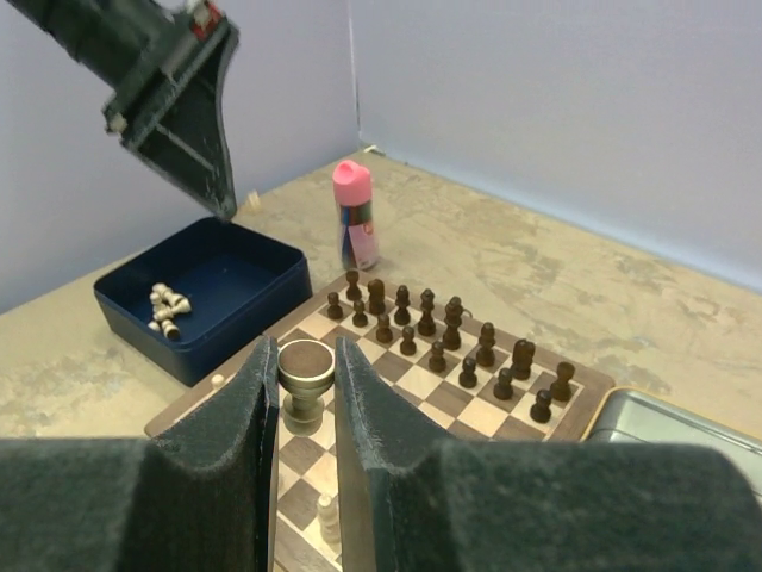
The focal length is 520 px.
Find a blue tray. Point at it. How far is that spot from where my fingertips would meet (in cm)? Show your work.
Where the fingertips would meet: pixel (307, 347), depth ~ 15.0 cm
Blue tray: pixel (238, 273), depth ~ 65.5 cm
Ahead = object depth - fingertip depth = 65.5 - 15.0 = 50.5 cm
Right of the fingertips ~ -9.2 cm
Down from the fingertips ~ -4.2 cm
Straight-line distance = sqrt(ahead**2 + right**2 + down**2) = sqrt(50.5**2 + (-9.2)**2 + (-4.2)**2) = 51.5 cm
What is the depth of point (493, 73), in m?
0.68
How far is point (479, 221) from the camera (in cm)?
68.5
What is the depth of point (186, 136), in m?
0.33
